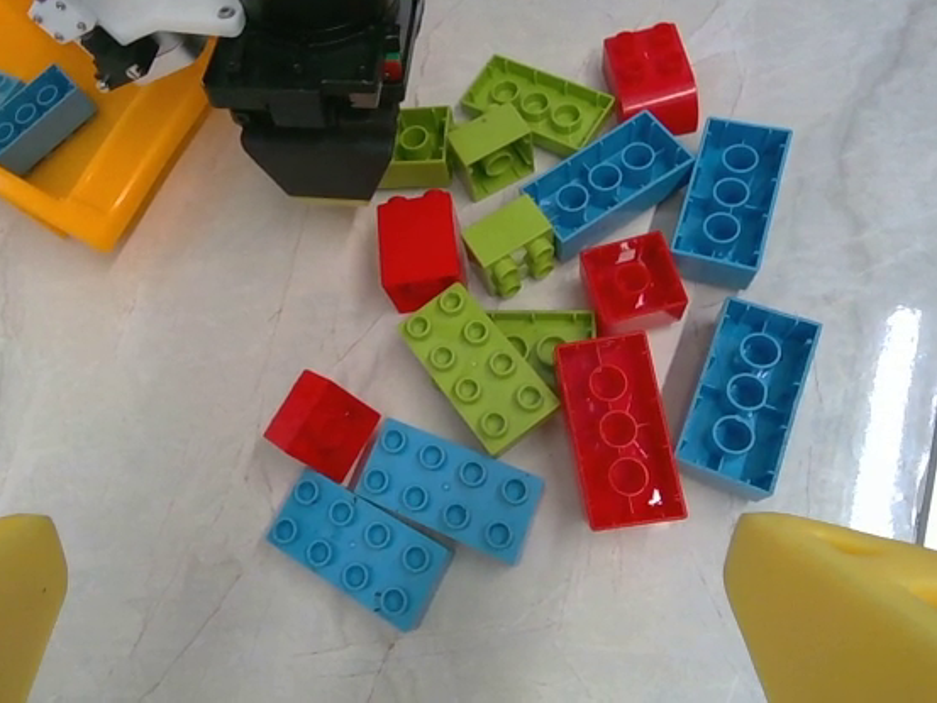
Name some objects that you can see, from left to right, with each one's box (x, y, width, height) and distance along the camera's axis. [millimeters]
1. red toy brick: [264, 369, 116, 114]; 251 mm
2. blue toy brick: [268, 469, 184, 161]; 240 mm
3. blue toy brick: [356, 420, 188, 144]; 240 mm
4. red toy brick: [378, 190, 88, 123]; 268 mm
5. green toy brick: [402, 285, 157, 171]; 245 mm
6. green toy brick: [449, 105, 85, 97]; 279 mm
7. green toy brick: [461, 56, 154, 100]; 306 mm
8. green toy brick: [461, 195, 93, 103]; 259 mm
9. green toy brick: [488, 310, 108, 76]; 267 mm
10. blue toy brick: [522, 112, 173, 147]; 280 mm
11. red toy brick: [556, 334, 130, 196]; 225 mm
12. red toy brick: [579, 232, 109, 103]; 252 mm
13. red toy brick: [603, 22, 95, 114]; 289 mm
14. blue toy brick: [673, 119, 118, 171]; 250 mm
15. blue toy brick: [676, 298, 144, 202]; 228 mm

